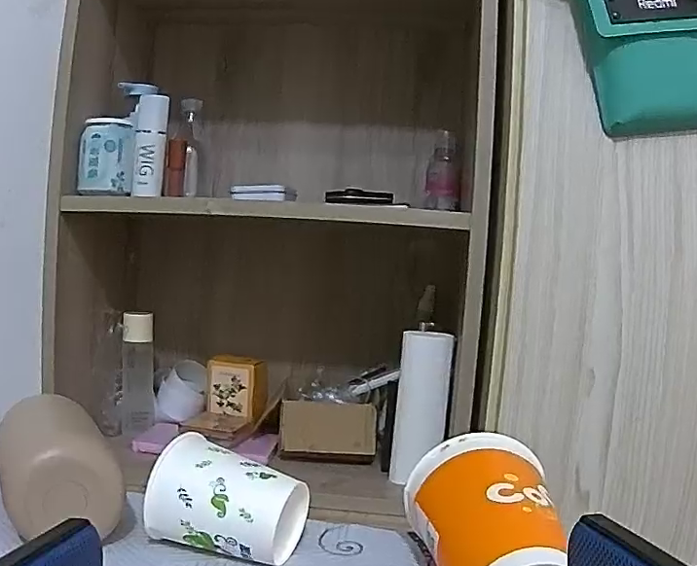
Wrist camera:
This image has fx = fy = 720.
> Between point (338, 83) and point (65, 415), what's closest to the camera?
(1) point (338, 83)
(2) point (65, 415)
2
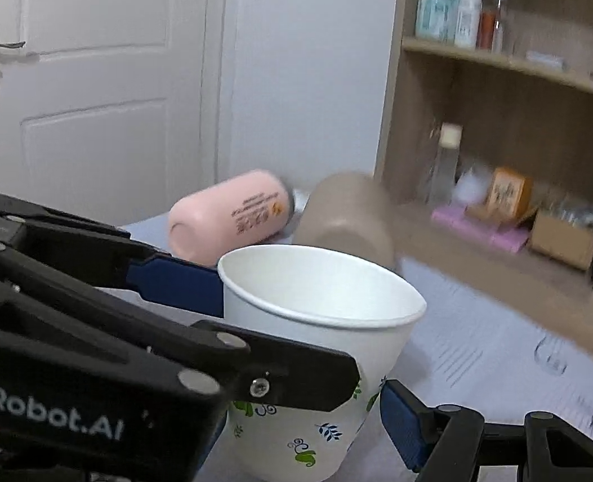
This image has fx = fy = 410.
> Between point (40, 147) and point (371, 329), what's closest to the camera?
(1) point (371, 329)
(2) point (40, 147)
1
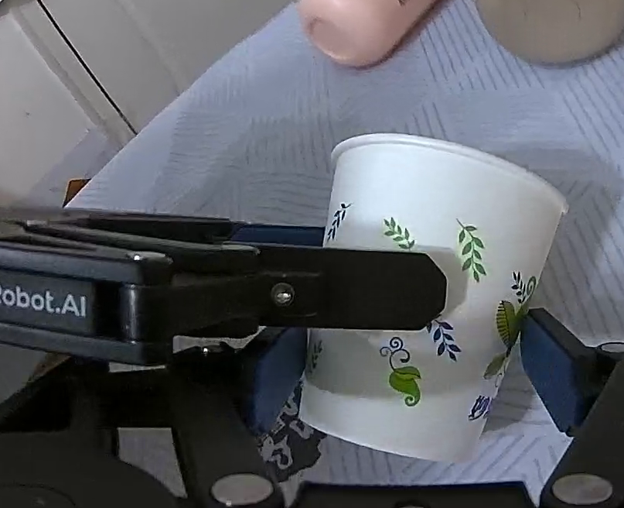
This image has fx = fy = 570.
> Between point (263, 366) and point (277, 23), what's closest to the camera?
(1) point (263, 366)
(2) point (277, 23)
1
